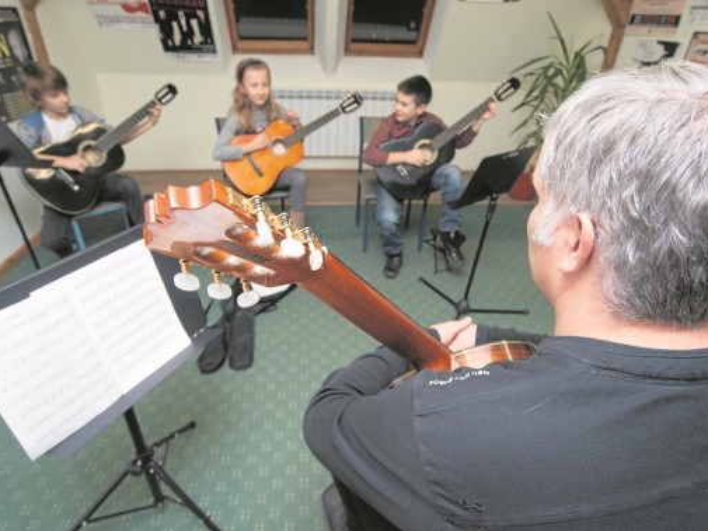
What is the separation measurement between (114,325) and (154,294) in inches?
4.8

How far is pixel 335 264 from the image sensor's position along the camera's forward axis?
2.54 ft

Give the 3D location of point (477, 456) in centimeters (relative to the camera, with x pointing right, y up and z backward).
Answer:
(15, -23, -48)

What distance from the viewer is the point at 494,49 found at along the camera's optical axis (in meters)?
3.81

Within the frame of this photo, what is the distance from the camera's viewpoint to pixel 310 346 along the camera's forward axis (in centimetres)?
218

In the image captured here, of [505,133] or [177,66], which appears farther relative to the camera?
[505,133]

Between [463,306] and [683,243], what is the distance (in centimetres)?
192

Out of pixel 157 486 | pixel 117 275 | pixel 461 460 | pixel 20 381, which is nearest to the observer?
pixel 461 460

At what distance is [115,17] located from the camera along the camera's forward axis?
3.33 metres

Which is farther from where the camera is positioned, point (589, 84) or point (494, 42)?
point (494, 42)

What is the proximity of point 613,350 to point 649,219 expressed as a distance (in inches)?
6.6

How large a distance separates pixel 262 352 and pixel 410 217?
1956mm

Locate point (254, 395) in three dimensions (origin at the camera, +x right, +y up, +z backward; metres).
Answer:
(-0.47, -0.62, -1.89)

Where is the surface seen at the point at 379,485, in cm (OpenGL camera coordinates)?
(4, -31, -56)

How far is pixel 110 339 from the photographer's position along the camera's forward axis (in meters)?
1.00

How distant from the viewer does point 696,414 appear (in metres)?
0.47

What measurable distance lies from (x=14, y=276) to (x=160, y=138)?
2.04m

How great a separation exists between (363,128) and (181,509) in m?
2.60

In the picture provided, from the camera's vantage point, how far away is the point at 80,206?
95.4 inches

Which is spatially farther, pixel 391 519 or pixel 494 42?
pixel 494 42

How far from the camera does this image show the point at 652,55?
3212mm

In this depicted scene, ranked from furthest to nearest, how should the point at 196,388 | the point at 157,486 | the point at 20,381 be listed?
1. the point at 196,388
2. the point at 157,486
3. the point at 20,381

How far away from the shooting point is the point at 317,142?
4.26 metres
